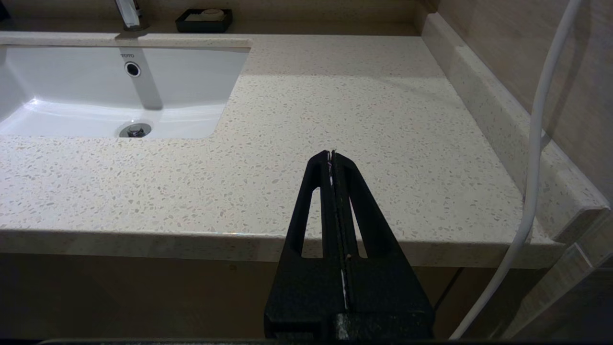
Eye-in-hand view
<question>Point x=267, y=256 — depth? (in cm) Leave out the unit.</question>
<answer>25.9</answer>
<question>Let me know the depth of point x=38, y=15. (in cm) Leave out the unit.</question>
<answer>63.8</answer>
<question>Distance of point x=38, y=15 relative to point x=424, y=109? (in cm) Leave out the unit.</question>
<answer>79.3</answer>
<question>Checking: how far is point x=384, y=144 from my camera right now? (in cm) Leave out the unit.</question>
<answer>32.3</answer>
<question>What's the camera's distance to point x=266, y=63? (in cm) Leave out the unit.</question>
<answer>47.1</answer>
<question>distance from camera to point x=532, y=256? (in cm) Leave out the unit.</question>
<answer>24.9</answer>
